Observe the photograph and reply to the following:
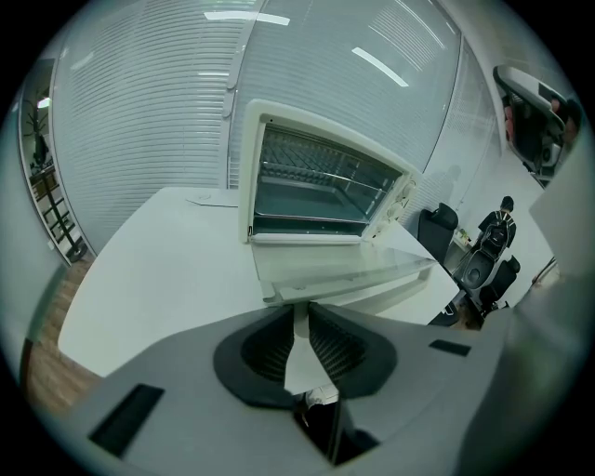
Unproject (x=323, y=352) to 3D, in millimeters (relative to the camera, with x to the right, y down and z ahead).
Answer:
(18, 84, 82)

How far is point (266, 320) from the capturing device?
7.5 centimetres

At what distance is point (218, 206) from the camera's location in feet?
1.307

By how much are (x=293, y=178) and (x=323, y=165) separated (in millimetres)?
124

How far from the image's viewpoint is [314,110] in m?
0.411

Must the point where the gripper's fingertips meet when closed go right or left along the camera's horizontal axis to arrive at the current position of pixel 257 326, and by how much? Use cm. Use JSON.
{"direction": "left", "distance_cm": 3.0}

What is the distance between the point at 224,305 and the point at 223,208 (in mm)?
301

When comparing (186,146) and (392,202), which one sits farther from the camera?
(186,146)

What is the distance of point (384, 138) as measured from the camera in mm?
514

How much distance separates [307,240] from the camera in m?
0.340

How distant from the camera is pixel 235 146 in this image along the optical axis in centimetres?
43.8

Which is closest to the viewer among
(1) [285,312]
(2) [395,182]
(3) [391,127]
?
(1) [285,312]

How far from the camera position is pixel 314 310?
9.3 cm

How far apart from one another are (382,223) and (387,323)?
370 millimetres

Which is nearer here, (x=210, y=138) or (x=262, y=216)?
(x=262, y=216)

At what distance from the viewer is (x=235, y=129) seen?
40.0cm

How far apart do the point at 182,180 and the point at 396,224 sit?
41.85 inches

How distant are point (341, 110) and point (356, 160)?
0.819 ft

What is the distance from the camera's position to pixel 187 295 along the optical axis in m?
0.189

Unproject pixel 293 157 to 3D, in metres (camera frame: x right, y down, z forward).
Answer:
(-0.012, -0.252, 0.415)

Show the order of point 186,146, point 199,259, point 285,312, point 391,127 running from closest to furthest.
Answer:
point 285,312, point 199,259, point 186,146, point 391,127

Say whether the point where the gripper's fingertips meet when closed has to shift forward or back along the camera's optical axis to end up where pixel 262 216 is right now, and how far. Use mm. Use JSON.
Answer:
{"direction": "forward", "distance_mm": 152}

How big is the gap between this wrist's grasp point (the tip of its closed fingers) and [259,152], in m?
0.197

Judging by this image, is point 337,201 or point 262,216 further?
point 337,201

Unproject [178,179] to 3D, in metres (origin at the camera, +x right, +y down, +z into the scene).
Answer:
(-0.481, -0.229, 0.449)

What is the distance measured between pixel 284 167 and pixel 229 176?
0.230 m

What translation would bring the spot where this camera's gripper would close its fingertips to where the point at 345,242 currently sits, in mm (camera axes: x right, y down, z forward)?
(128, -36, 275)
